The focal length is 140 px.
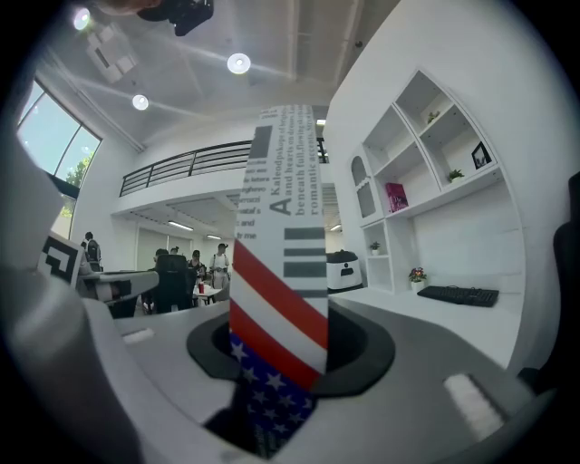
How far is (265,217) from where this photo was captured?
0.217ft

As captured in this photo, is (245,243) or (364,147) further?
(364,147)

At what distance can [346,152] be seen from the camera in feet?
5.691

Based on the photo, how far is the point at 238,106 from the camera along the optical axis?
2630 millimetres

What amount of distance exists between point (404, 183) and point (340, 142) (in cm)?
147.0

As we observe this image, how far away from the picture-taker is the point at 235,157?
8.855ft

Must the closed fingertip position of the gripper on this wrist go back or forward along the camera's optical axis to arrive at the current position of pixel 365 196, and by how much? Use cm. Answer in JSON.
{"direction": "forward", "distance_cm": 87.4}

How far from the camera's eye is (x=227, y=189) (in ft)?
7.853

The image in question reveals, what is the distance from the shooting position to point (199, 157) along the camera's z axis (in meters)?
2.641

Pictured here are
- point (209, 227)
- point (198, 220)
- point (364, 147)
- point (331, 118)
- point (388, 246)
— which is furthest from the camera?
point (209, 227)

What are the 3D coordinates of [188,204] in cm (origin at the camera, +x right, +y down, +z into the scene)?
(-263.7, -62.8, 297.1)

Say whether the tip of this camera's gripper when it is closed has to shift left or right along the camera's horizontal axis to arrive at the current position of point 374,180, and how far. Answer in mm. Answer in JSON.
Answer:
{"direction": "right", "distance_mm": 594}

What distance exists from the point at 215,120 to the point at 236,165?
1797 mm

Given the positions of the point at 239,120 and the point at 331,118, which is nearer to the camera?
the point at 331,118

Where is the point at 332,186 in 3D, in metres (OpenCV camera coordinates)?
(0.775, -0.832, 2.534)

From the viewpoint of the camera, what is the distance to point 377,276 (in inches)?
38.49

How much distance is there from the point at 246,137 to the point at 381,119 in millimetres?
3175

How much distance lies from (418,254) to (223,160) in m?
3.551

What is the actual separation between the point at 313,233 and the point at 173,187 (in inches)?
141.51

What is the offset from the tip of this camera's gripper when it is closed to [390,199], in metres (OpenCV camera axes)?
(0.694, -0.258, 0.722)

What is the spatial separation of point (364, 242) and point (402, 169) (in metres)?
0.627

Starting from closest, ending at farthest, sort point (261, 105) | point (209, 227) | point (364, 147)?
point (364, 147)
point (261, 105)
point (209, 227)

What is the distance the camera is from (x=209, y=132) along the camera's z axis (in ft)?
9.272

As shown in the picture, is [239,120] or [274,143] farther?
[239,120]

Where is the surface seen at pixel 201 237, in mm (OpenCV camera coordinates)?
(-4246, 421, 5703)

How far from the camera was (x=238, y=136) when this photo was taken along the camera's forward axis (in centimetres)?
286.9

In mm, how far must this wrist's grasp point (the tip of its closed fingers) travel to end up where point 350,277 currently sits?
1565
